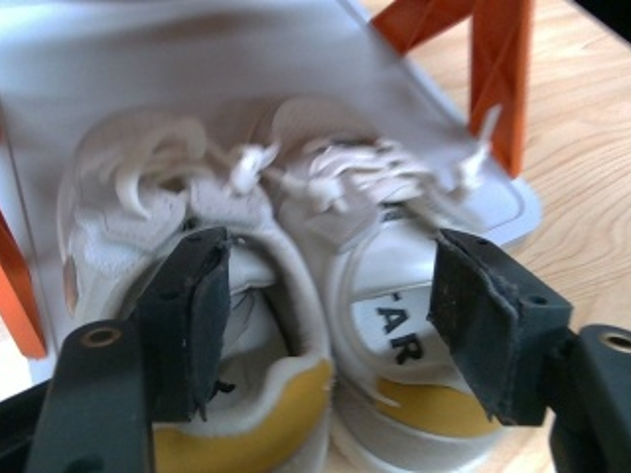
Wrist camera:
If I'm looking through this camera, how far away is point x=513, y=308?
2.9 inches.
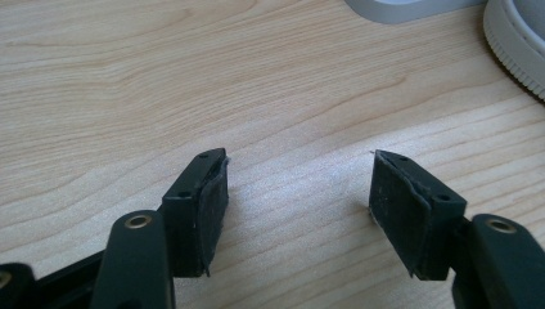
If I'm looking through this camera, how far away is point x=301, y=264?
3.8 inches.
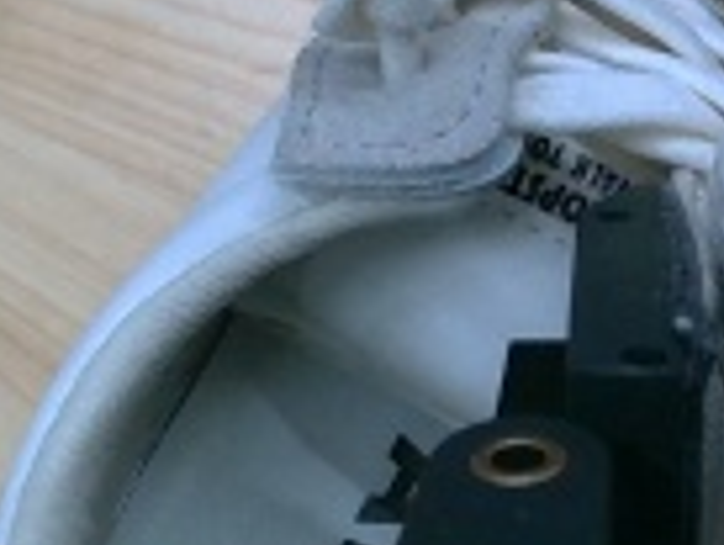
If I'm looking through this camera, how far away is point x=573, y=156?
4.4 inches.
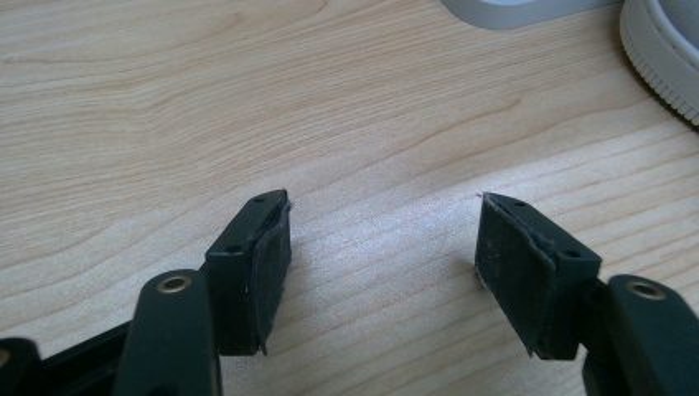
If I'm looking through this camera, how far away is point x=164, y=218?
4.5 inches.
